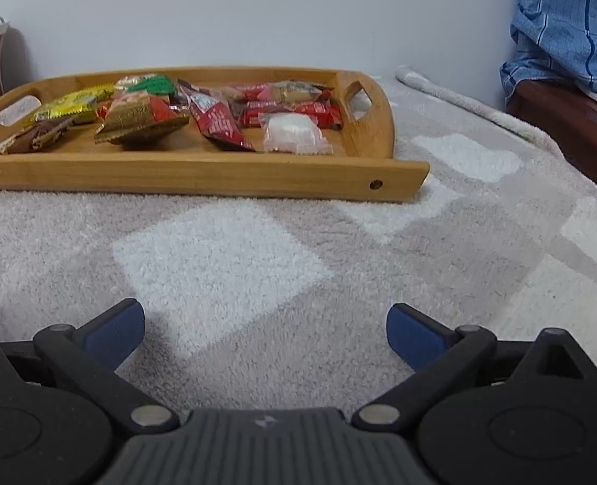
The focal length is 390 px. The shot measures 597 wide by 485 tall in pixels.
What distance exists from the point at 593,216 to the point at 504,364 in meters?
0.254

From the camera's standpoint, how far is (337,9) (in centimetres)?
56.2

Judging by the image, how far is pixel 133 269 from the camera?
18.2 centimetres

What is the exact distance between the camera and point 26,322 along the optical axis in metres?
0.149

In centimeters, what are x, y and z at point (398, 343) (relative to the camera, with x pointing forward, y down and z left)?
(13.7, 3.7, -3.7)

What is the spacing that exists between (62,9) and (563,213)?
0.803m

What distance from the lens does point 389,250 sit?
0.662ft

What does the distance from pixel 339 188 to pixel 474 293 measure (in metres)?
0.097

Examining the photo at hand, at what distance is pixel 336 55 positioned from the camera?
61.1 cm

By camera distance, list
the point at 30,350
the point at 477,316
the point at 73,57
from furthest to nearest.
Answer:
the point at 73,57 → the point at 477,316 → the point at 30,350

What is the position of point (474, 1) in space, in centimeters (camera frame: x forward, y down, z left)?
(53.6, -40.8, -31.8)

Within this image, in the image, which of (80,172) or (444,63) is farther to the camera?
(444,63)

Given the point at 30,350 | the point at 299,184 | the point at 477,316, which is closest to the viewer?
the point at 30,350

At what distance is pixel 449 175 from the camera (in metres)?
0.273

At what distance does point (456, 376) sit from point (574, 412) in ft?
0.089

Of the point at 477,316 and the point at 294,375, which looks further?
the point at 477,316

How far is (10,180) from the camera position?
0.708ft

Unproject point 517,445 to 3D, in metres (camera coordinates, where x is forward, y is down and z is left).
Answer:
(0.048, 0.032, -0.034)

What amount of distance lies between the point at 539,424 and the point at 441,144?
309 mm

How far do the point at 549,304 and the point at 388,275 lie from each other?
9.4 cm

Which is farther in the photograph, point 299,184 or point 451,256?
point 299,184

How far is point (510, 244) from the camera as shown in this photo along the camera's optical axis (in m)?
0.213

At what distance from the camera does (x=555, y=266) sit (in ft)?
0.660
